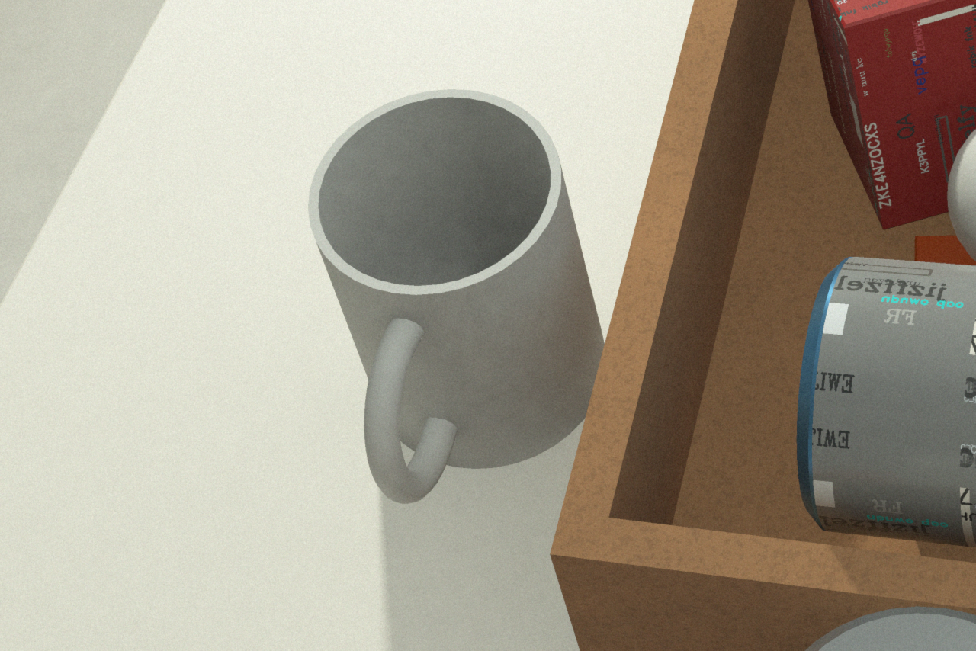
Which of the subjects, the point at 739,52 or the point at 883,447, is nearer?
the point at 883,447

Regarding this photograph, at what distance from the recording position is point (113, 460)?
837 mm

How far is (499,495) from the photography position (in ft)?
2.643

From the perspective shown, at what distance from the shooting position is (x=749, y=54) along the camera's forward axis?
0.826 metres

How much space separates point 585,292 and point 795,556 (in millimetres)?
131

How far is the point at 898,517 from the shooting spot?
2.290 feet

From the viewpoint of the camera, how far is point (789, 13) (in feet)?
2.902

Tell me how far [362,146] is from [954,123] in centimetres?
17.3

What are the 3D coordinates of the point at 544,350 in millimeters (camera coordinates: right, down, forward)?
(16, 7, 776)

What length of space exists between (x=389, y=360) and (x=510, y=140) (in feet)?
0.273

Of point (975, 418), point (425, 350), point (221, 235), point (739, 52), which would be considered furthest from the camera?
point (221, 235)

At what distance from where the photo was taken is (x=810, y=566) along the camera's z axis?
0.688m

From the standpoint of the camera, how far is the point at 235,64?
0.923 m

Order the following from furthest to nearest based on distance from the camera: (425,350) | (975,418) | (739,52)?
(739,52), (425,350), (975,418)

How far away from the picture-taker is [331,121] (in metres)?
0.901

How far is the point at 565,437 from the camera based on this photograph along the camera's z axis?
81.3 centimetres

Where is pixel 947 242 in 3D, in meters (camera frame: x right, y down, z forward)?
(0.135, -0.024, 0.792)

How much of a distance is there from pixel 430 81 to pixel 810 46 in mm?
127

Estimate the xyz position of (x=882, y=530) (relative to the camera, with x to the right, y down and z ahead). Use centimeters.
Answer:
(10.3, 5.4, 70.7)

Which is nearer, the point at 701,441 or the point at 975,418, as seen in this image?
the point at 975,418

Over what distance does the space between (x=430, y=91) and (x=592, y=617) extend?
0.530ft

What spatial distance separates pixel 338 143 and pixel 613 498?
0.458ft

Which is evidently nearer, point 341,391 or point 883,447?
point 883,447
